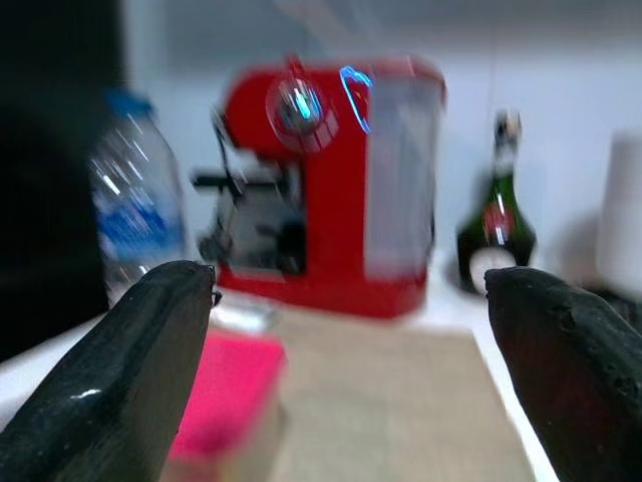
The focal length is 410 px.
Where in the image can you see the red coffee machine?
(331, 181)

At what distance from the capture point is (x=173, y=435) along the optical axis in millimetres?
77

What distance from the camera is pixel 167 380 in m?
0.071

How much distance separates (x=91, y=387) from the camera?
0.056 metres

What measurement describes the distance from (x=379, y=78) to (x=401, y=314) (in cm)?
24.6

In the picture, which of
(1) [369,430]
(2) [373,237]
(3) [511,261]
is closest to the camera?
(1) [369,430]

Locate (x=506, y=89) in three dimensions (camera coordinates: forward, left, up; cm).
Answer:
(57.5, -26.5, 21.1)

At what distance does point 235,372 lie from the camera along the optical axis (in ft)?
0.652

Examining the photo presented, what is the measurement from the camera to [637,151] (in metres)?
0.413

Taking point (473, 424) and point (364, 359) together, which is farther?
point (364, 359)

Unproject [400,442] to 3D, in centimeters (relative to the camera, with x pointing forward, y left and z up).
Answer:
(25.4, -5.1, -12.9)

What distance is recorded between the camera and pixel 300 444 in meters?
0.246

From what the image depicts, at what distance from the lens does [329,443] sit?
24.9 cm

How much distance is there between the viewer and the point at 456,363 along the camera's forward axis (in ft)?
1.217

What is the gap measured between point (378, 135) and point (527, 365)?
35.7 cm

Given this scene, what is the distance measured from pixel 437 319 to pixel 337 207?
181 millimetres

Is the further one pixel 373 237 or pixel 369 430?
pixel 373 237

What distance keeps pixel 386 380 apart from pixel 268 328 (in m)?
0.141

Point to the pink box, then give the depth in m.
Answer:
[226, 397], 0.179 m
